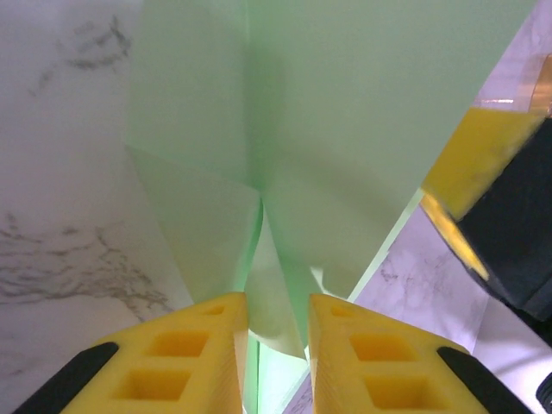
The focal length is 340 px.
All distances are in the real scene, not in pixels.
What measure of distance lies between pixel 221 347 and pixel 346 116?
65 millimetres

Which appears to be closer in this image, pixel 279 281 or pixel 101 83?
pixel 101 83

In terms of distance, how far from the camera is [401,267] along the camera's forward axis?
0.219 metres

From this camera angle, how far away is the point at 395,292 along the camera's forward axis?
0.223 meters

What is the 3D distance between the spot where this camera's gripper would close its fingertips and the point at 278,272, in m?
0.016

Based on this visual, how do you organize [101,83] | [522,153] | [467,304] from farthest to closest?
[467,304], [522,153], [101,83]

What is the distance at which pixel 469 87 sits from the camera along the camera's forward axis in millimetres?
85

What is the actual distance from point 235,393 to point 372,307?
0.141 metres

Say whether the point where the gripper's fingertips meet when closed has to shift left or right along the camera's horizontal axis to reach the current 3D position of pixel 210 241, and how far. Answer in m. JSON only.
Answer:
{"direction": "left", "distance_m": 0.020}

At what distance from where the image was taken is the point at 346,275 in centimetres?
11.2

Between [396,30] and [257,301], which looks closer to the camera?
[396,30]

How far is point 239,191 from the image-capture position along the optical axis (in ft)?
0.333

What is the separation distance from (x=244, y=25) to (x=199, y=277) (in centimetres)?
7.1

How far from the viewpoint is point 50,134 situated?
6.4cm

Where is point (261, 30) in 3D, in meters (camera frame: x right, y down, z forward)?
(-0.004, -0.047, 0.090)

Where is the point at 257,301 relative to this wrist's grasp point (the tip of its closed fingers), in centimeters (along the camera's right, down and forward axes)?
(-0.7, 0.1, 1.3)

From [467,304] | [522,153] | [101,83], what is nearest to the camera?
[101,83]

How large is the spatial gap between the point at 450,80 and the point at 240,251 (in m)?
0.076

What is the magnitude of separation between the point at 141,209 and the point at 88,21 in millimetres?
40

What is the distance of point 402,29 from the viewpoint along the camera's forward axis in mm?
82

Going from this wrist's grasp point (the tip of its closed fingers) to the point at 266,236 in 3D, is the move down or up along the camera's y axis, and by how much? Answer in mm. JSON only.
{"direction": "up", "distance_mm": 20}

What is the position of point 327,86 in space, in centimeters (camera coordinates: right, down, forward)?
(1.4, -3.2, 9.0)

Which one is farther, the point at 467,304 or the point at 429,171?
the point at 467,304

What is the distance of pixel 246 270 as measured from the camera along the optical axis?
11.0cm

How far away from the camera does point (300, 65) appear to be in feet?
0.295

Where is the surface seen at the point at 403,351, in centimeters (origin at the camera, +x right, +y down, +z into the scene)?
(2.5, 2.9, 6.6)
